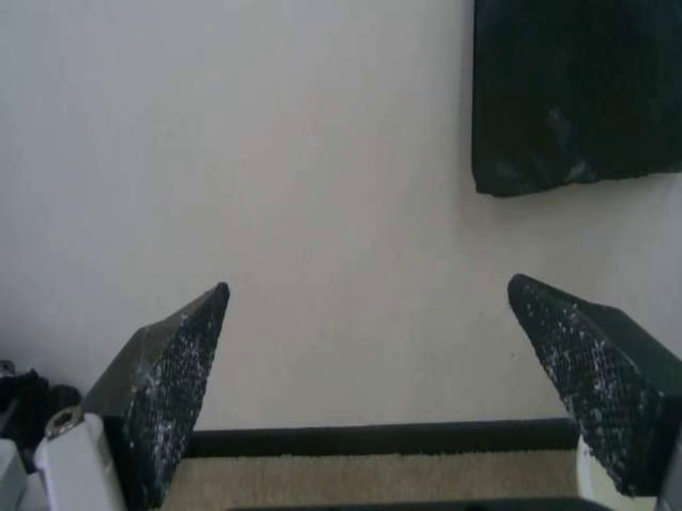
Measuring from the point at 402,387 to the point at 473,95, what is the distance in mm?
404

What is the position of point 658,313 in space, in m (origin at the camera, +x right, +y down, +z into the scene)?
(0.514, 0.064, 0.564)

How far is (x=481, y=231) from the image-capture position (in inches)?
21.06

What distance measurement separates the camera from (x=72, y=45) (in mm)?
474

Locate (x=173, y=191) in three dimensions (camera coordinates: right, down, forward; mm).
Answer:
(-262, -81, 542)

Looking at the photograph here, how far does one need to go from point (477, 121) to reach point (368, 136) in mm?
144

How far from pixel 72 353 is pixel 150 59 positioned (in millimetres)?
481

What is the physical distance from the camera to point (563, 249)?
1.763ft

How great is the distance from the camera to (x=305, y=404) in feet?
2.25

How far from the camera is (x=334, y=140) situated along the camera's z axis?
0.50 meters

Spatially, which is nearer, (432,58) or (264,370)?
(432,58)

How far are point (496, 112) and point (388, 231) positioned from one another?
19.5cm

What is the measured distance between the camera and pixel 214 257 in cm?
58.0

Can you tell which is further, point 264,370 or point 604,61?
point 264,370

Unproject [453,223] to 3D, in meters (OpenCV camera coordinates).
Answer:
(0.171, -0.043, 0.533)

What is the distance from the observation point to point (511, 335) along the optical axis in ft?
1.96

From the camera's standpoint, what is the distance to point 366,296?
588 mm

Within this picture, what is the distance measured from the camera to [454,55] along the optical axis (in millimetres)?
449

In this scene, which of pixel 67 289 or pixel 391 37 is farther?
pixel 67 289

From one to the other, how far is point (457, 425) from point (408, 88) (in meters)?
0.48

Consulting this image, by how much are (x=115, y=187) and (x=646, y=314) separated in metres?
0.87
